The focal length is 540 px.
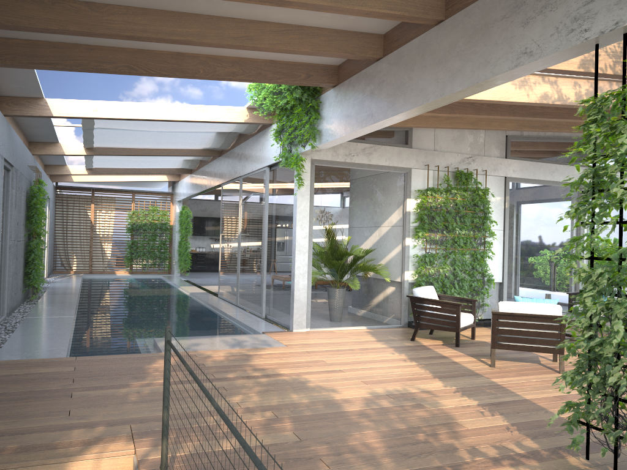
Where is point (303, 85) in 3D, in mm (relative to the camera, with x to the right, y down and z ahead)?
(-130, -1928, 6992)

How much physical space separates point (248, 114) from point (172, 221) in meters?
12.3

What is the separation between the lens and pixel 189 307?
37.6 ft

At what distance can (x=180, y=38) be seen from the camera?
5128 mm

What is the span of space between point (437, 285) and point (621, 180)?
5857 mm

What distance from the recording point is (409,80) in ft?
17.7

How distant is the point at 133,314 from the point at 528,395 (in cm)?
738

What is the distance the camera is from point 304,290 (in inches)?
327

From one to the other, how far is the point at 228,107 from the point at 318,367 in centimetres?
506

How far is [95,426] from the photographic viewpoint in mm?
3915

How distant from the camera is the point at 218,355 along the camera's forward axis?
6390 millimetres

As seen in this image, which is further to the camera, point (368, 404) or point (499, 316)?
point (499, 316)

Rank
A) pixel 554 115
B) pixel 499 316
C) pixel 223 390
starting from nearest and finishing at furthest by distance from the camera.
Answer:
pixel 223 390 < pixel 499 316 < pixel 554 115

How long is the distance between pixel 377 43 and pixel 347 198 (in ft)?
10.2

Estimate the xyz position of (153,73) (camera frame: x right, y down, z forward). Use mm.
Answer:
(-1813, -1841, 6172)

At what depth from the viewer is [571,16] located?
3.57m

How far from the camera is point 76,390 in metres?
4.79

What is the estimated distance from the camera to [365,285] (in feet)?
28.8

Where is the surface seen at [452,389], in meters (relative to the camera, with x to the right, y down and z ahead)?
(1.33, 1.48, 5.20)

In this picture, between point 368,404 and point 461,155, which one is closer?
point 368,404

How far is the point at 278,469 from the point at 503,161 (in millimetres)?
7929

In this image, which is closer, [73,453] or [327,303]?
[73,453]

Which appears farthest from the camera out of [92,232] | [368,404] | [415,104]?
[92,232]
